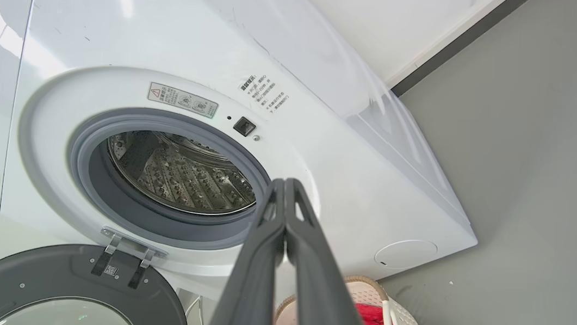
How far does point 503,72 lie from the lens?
0.677 metres

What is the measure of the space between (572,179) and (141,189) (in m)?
0.826

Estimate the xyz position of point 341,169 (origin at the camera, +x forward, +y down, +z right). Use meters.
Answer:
(0.372, 0.009, 0.071)

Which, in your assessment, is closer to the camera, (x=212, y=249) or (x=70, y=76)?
(x=70, y=76)

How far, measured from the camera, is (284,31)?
0.354 m

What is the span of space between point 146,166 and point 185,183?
0.108 meters

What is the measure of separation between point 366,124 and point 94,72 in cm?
34.6

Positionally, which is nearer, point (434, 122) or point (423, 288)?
point (423, 288)

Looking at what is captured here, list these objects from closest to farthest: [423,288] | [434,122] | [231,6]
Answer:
[231,6] → [423,288] → [434,122]

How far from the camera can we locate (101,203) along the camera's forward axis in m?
0.482

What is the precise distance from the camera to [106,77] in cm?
31.0

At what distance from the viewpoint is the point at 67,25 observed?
0.259 meters

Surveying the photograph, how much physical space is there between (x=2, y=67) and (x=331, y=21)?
2.442 feet

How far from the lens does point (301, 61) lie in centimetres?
33.6

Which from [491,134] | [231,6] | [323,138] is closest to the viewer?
[231,6]

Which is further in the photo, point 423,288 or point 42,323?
point 423,288

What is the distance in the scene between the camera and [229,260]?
0.601 metres

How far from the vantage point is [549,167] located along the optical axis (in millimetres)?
491

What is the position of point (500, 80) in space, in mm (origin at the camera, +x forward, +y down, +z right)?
(675, -205, 526)

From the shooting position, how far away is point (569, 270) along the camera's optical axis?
393 mm

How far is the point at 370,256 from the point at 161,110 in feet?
1.465

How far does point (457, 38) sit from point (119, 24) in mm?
895

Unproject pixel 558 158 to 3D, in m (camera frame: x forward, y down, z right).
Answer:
(0.487, -0.007, 0.494)
